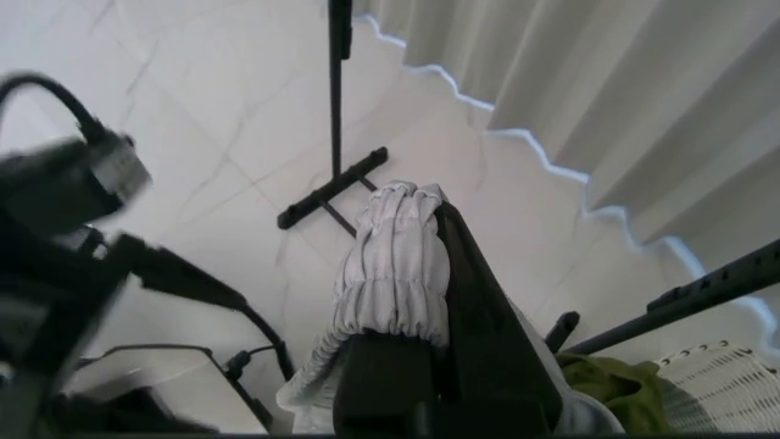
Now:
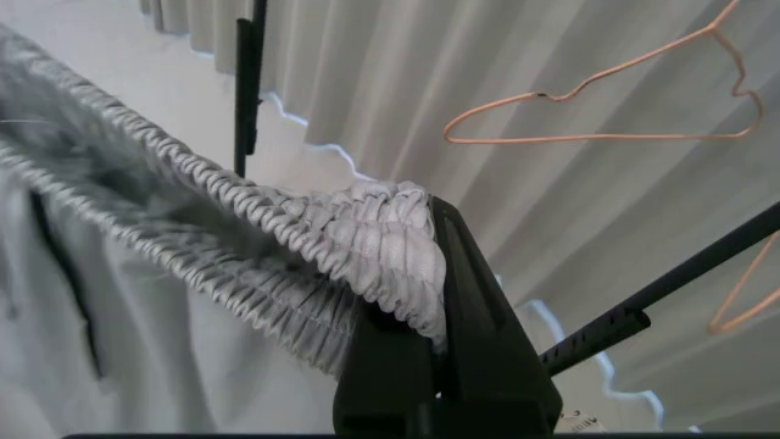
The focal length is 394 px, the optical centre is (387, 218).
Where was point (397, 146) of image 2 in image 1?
[507, 59]
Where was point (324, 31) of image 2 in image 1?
out of view
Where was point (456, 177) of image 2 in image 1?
[578, 89]
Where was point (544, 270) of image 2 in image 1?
[687, 198]
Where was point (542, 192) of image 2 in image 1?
[697, 97]
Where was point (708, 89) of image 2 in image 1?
out of view
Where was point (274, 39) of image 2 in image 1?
out of view
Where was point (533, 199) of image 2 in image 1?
[681, 108]
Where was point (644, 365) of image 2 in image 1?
out of view
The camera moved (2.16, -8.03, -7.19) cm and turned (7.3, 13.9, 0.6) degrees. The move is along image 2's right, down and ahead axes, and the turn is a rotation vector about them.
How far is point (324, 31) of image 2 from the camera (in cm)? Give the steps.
Match in image 1: out of view, so can't triangulate
Depth ≈ 128.8 cm
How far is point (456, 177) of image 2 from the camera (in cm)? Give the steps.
Match in image 1: (578, 89)
Lens distortion: small
With the camera's turn undone = (578, 89) rotated by (-7.3, -13.9, -0.6) degrees = (466, 149)
Shift in y = 149 - 177 = -28 px
Pixels from centre = 149 - 218 = -69 px
Depth = (focal length · move down - pixels from centre · move ahead) / shift = (394 · (-8.03) - (-69) · (-7.19)) / (-28) = (-3163.82 - 496.11) / (-28) = -3659.93 / (-28) = 130.7 cm
